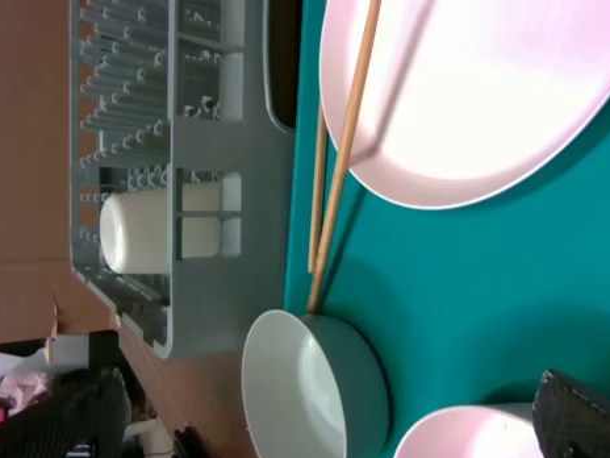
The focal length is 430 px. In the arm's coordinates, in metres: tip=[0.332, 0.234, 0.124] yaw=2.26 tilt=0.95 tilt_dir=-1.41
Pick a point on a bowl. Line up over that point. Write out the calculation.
Bowl: at (313, 382)
Spot straight below the gripper: (569, 318)
Gap right in the image ≈ -0.182 m
Gap up in the image ≈ -0.077 m
Image right, in the arm's axes = (cos(yaw), sin(yaw)) = (cos(2.26), sin(2.26)) = (-0.636, 0.772)
Image up, in the arm's axes = (-sin(yaw), cos(yaw)) = (-0.772, -0.636)
Move = gap right * image right + gap up * image up = -0.182 * (-0.636, 0.772) + (-0.077) * (-0.772, -0.636) = (0.175, -0.092) m
Goal = tip + move = (0.332, 0.234) + (0.175, -0.092) = (0.507, 0.142) m
Distance to move = sqrt(0.175^2 + (-0.092)^2) = 0.198 m
Lined up before moving (within 0.02 m)? 0.198 >= 0.02, so no
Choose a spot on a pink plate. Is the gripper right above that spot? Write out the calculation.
Pink plate: at (497, 73)
Spot straight below the gripper: (569, 318)
Gap right in the image ≈ -0.030 m
Gap up in the image ≈ 0.110 m
Image right, in the arm's axes = (cos(yaw), sin(yaw)) = (cos(2.26), sin(2.26)) = (-0.636, 0.772)
Image up, in the arm's axes = (-sin(yaw), cos(yaw)) = (-0.772, -0.636)
Move = gap right * image right + gap up * image up = -0.030 * (-0.636, 0.772) + 0.110 * (-0.772, -0.636) = (-0.066, -0.093) m
Goal = tip + move = (0.332, 0.234) + (-0.066, -0.093) = (0.266, 0.141) m
Distance to move = sqrt((-0.066)^2 + (-0.093)^2) = 0.114 m
Lined up (within 0.02 m)? 0.114 >= 0.02, so no
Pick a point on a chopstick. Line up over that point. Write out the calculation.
Chopstick: at (360, 76)
Spot straight below the gripper: (569, 318)
Gap right in the image ≈ -0.092 m
Gap up in the image ≈ 0.118 m
Image right, in the arm's axes = (cos(yaw), sin(yaw)) = (cos(2.26), sin(2.26)) = (-0.636, 0.772)
Image up, in the arm's axes = (-sin(yaw), cos(yaw)) = (-0.772, -0.636)
Move = gap right * image right + gap up * image up = -0.092 * (-0.636, 0.772) + 0.118 * (-0.772, -0.636) = (-0.033, -0.146) m
Goal = tip + move = (0.332, 0.234) + (-0.033, -0.146) = (0.299, 0.088) m
Distance to move = sqrt((-0.033)^2 + (-0.146)^2) = 0.150 m
Lined up before moving (within 0.02 m)? 0.150 >= 0.02, so no
